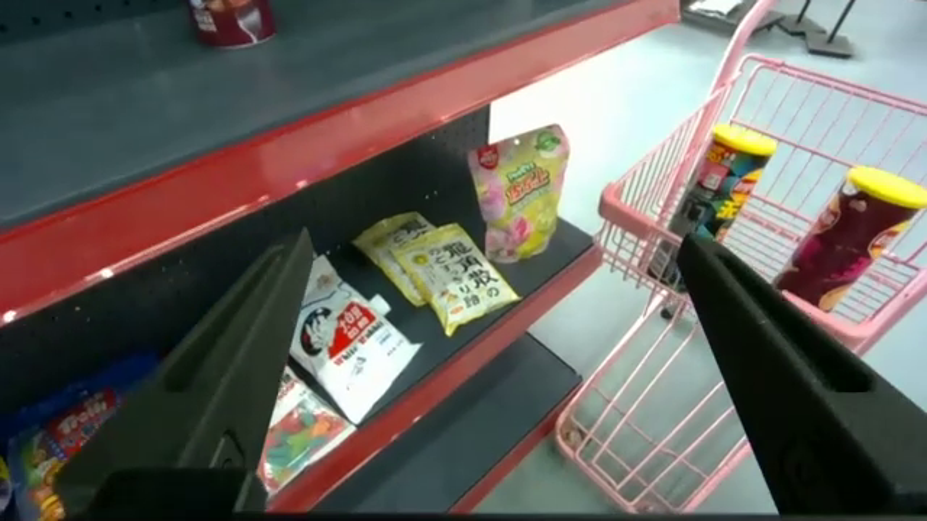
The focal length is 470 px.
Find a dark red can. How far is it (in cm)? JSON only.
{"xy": [233, 22], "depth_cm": 36.6}
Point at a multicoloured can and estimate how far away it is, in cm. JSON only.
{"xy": [871, 210], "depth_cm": 44.4}
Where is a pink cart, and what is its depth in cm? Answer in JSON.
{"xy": [655, 450], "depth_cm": 98.5}
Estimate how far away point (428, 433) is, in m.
0.94
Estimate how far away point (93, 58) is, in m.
0.38
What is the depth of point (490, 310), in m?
0.69
